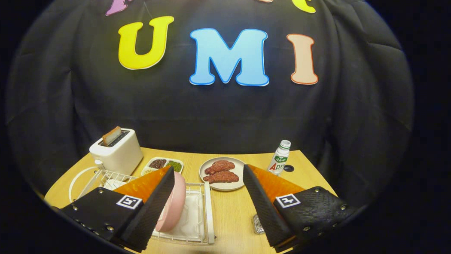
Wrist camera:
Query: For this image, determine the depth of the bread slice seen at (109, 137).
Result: 17 in
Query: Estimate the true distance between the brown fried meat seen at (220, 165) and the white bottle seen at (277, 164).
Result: 9 in
